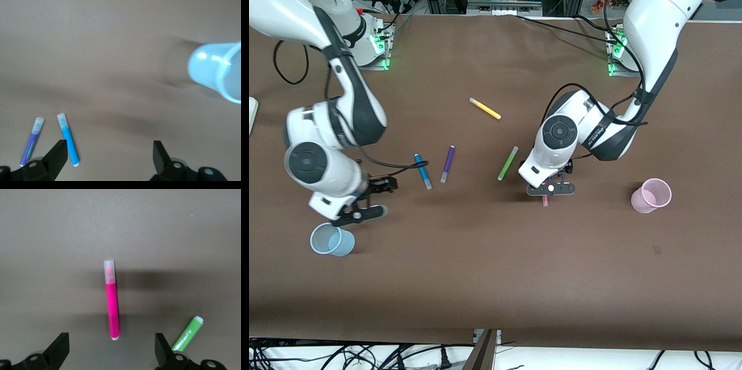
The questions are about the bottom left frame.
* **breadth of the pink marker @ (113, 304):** 17 millimetres
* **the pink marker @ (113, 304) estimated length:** 133 millimetres
